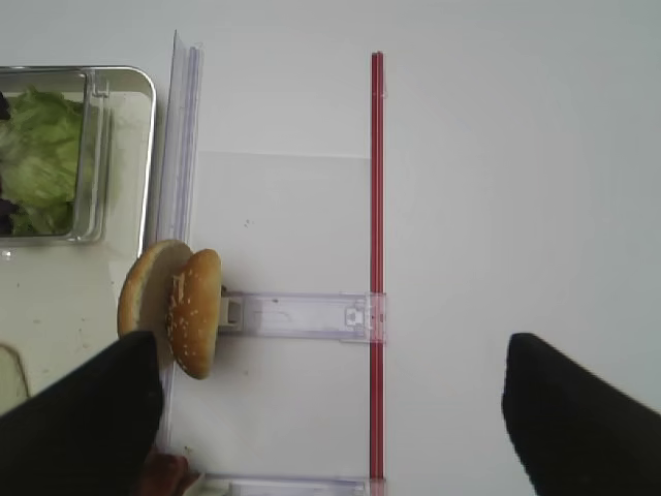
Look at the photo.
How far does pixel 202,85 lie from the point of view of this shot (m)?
0.448
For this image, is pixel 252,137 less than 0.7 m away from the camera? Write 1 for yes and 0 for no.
1
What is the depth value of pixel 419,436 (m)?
0.381
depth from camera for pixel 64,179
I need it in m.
0.398
